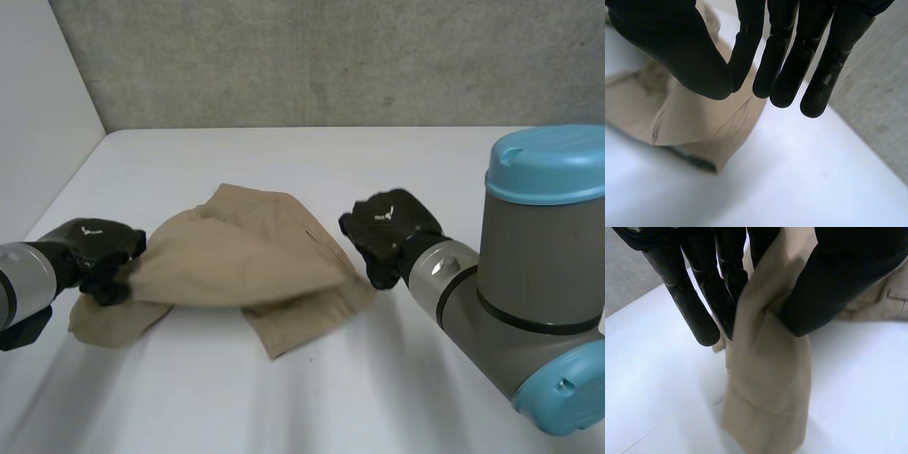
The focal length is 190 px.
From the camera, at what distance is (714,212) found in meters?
0.213

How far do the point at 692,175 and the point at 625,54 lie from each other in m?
0.239

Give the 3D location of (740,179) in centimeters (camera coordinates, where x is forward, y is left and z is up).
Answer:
(26.5, 2.1, -9.5)

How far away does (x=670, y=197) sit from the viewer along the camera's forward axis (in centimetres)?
19.9

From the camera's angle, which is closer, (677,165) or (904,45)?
(677,165)

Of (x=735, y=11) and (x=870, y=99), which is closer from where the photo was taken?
(x=870, y=99)

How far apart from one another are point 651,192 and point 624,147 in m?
0.064

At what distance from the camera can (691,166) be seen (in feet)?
0.785

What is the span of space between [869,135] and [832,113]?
139 mm

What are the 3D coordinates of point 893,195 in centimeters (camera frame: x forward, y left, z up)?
(47.2, -35.4, -21.5)

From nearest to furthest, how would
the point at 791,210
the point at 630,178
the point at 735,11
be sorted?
the point at 630,178 → the point at 791,210 → the point at 735,11

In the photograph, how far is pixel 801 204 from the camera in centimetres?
28.7

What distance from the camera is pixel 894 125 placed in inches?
22.70

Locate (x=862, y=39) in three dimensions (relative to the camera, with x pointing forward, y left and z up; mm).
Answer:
(604, -353, 237)

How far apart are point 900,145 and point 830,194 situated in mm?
393

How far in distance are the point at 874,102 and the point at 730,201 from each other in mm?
579

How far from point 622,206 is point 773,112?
33.3cm

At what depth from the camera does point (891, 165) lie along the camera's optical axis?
591 mm

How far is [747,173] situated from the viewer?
0.279 meters

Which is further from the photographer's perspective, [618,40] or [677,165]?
[618,40]

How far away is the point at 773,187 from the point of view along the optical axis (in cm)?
28.4

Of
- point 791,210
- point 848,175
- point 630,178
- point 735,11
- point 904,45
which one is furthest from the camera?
point 735,11

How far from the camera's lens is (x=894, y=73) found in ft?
1.843
